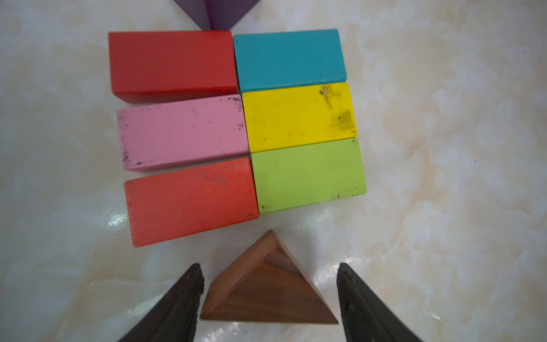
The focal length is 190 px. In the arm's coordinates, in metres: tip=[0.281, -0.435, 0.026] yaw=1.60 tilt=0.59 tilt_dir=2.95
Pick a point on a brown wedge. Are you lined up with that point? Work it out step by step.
Brown wedge: at (266, 292)
Where the gripper would land: (271, 275)
Offset right in the image: about -0.004 m
Offset up in the image: about -0.001 m
Image right, in the arm's axes = (cos(yaw), sin(yaw)) = (cos(1.60), sin(1.60)) = (-0.029, 1.000)
Image up, in the arm's axes = (-sin(yaw), cos(yaw)) = (-1.000, -0.029)
Move = offset right * image right + offset up * image up = -0.004 * (-0.029, 1.000) + (-0.001) * (-1.000, -0.029) = (0.001, -0.004) m
Goal = tip + move = (0.281, -0.435) + (0.001, -0.004) = (0.282, -0.439) m
Distance to move = sqrt(0.001^2 + (-0.004)^2) = 0.004 m
Lined up (within 0.02 m)? 0.004 < 0.02, so yes
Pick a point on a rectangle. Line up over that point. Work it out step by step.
Rectangle: at (237, 130)
Where the gripper would land: (271, 275)
Offset right in the image: about -0.017 m
Offset up in the image: about 0.068 m
Image right, in the arm's axes = (cos(yaw), sin(yaw)) = (cos(1.60), sin(1.60)) = (-0.029, 1.000)
Image up, in the arm's axes = (-sin(yaw), cos(yaw)) = (-1.000, -0.029)
Move = offset right * image right + offset up * image up = -0.017 * (-0.029, 1.000) + 0.068 * (-1.000, -0.029) = (-0.068, -0.019) m
Goal = tip + move = (0.281, -0.435) + (-0.068, -0.019) = (0.213, -0.454) m
Distance to move = sqrt((-0.068)^2 + (-0.019)^2) = 0.071 m
Already lined up (within 0.02 m)? 0.071 >= 0.02, so no
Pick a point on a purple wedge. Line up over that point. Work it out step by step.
Purple wedge: at (212, 11)
Where the gripper would land: (271, 275)
Offset right in the image: about -0.030 m
Offset up in the image: about 0.122 m
Image right, in the arm's axes = (cos(yaw), sin(yaw)) = (cos(1.60), sin(1.60)) = (-0.029, 1.000)
Image up, in the arm's axes = (-sin(yaw), cos(yaw)) = (-1.000, -0.029)
Move = offset right * image right + offset up * image up = -0.030 * (-0.029, 1.000) + 0.122 * (-1.000, -0.029) = (-0.121, -0.034) m
Goal = tip + move = (0.281, -0.435) + (-0.121, -0.034) = (0.160, -0.469) m
Distance to move = sqrt((-0.121)^2 + (-0.034)^2) = 0.126 m
Already lined up (within 0.02 m)? 0.126 >= 0.02, so no
